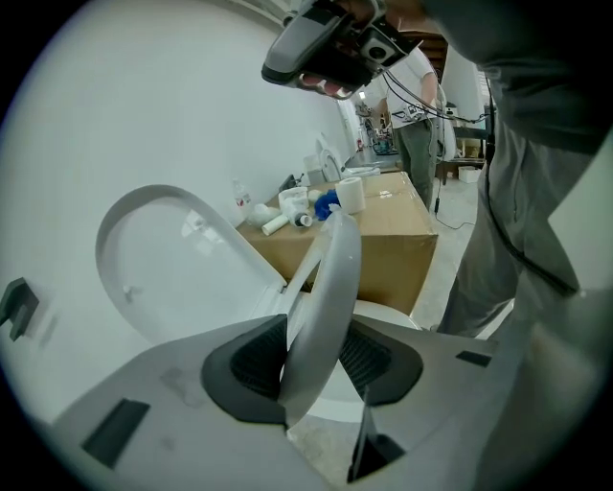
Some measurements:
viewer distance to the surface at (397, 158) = 99 in
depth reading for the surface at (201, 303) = 13 in
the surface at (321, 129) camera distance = 66 in
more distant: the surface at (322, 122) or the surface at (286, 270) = the surface at (322, 122)
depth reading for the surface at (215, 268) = 15 in
